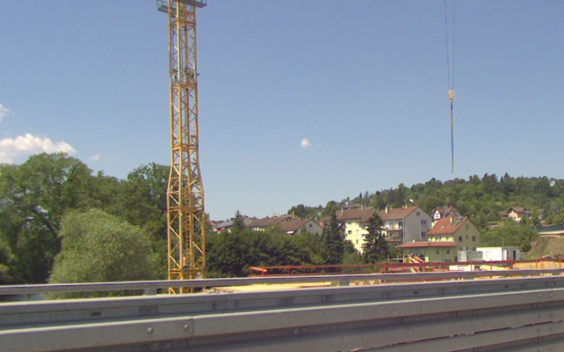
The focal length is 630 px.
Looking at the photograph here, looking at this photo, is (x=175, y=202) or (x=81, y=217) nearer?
(x=175, y=202)

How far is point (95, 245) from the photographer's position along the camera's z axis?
64.5 metres

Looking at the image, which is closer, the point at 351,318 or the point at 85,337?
the point at 351,318

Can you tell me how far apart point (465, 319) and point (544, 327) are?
1262 millimetres

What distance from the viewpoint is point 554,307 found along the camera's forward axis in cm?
594

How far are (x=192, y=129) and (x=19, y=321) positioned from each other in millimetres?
45823

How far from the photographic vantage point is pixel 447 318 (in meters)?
5.00

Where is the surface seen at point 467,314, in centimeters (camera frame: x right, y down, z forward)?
(158, 113, 519)

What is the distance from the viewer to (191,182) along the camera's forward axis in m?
47.6

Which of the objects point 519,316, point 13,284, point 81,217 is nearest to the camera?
point 13,284

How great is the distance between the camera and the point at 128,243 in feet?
217

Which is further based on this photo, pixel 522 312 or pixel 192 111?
pixel 192 111

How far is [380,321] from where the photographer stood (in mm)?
4582

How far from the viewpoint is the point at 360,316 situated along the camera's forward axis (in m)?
4.38

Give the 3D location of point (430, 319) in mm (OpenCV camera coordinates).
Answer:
(1172, 1085, 4846)

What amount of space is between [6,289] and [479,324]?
365 cm

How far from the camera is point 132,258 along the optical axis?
6745cm

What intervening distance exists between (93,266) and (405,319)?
6747 cm

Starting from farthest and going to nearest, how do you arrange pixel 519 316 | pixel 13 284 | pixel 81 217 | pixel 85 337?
pixel 81 217 → pixel 85 337 → pixel 519 316 → pixel 13 284

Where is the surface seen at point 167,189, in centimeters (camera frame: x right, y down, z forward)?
(-853, 107, 4825)

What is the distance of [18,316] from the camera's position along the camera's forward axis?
326cm

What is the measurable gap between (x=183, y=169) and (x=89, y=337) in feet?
75.5

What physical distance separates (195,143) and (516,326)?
43.8 meters
